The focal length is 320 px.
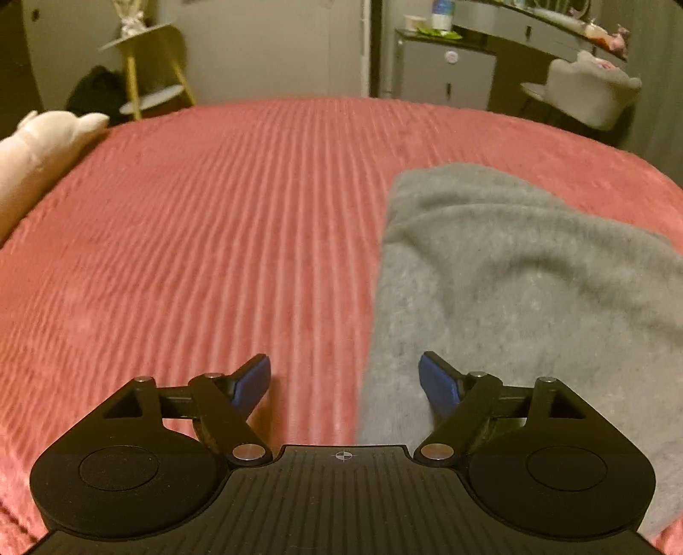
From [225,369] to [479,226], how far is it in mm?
155

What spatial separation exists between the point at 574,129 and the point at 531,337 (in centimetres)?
149.0

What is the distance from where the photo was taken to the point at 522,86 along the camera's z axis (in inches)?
42.54

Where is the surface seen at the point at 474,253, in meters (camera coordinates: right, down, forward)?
(0.063, -0.015, 0.148)

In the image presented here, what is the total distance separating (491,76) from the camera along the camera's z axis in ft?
3.437

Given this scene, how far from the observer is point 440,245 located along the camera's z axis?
155 millimetres

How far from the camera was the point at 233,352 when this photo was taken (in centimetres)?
16.6

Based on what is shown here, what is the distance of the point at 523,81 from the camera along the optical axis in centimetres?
105.7

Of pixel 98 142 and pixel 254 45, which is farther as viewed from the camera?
pixel 254 45

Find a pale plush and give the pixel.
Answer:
(39, 154)

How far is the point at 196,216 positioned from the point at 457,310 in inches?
8.51

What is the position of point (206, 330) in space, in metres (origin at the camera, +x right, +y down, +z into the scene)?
(-0.082, 0.027, 0.174)

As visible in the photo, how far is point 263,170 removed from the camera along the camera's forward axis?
0.941 ft

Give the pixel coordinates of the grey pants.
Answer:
[512,290]

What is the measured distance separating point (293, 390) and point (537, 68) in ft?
5.214

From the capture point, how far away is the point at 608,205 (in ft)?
0.916

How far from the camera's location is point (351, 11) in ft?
3.974

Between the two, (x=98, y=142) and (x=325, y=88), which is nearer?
(x=98, y=142)

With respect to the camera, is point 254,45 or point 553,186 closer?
point 553,186
